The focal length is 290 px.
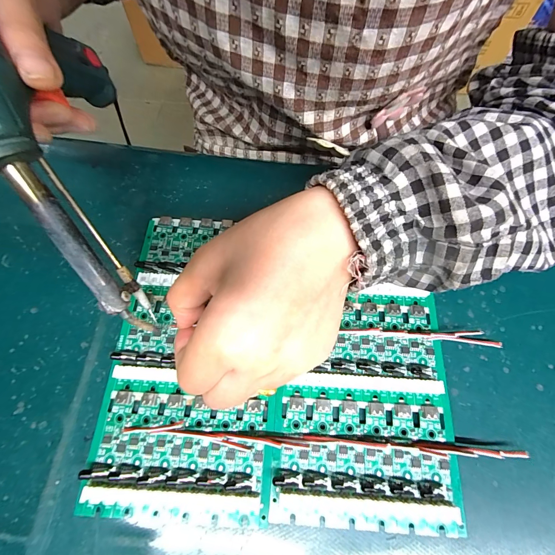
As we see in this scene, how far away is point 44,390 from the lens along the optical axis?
0.18 metres

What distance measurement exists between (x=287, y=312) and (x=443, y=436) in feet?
0.41

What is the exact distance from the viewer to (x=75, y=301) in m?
0.21

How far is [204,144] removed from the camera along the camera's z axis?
292 millimetres

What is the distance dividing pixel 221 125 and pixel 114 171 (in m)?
0.10

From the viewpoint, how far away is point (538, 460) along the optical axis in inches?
6.71

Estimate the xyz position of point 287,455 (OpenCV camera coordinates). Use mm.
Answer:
(6, 104, 170)

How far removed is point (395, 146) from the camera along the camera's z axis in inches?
5.56

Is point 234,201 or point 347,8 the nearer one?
point 347,8

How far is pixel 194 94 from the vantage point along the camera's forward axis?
10.91 inches

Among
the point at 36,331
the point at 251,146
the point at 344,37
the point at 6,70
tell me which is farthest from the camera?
the point at 251,146

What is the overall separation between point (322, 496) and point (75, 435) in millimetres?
150

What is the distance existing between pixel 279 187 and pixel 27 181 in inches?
6.41

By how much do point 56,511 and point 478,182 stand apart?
281 mm

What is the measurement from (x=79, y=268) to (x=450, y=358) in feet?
0.75

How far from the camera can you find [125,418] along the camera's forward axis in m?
0.18

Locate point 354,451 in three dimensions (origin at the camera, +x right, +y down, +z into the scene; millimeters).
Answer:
(45, 101, 169)

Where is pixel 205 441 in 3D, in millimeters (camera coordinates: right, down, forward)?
(-43, 97, 172)

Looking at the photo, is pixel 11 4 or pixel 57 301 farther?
pixel 57 301

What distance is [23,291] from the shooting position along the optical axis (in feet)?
0.69

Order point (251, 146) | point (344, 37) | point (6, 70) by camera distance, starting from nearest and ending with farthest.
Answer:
point (6, 70) → point (344, 37) → point (251, 146)

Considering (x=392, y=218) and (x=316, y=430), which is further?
(x=316, y=430)

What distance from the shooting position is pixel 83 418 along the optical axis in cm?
17.9
